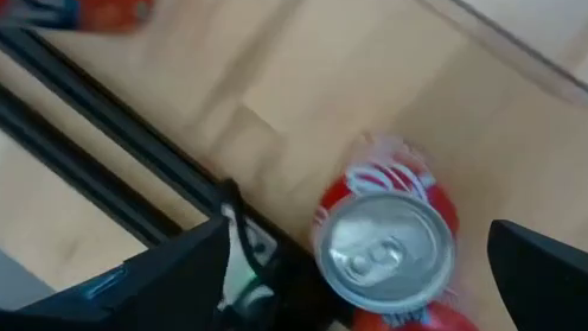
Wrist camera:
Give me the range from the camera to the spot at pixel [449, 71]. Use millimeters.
241 millimeters
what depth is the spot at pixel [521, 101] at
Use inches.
9 inches
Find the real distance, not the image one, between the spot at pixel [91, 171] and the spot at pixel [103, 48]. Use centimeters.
9 centimeters
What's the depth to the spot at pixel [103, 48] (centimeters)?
29 centimeters
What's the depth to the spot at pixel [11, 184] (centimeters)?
31 centimeters
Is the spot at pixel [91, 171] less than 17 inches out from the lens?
Yes
